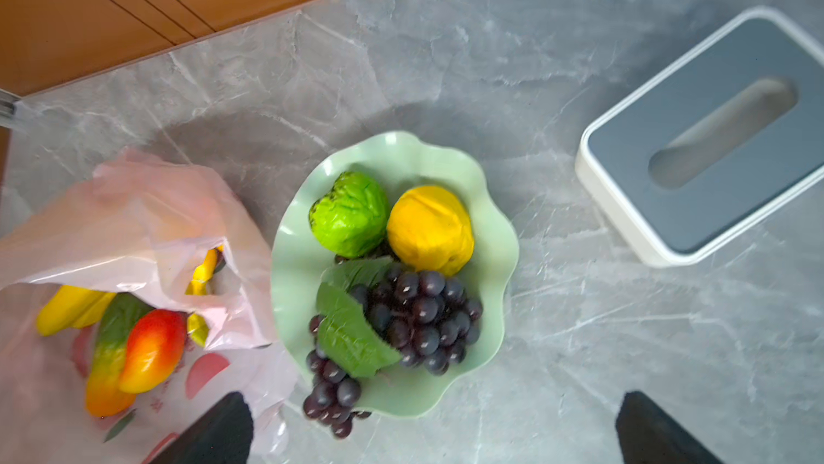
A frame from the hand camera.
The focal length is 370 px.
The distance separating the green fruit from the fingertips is 0.24 m.
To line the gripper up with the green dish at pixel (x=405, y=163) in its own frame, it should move 0.03 m to the left and 0.04 m down.
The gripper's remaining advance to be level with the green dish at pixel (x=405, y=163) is 0.27 m.
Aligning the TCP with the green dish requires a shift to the left.
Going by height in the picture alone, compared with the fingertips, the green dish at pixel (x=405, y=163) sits higher.
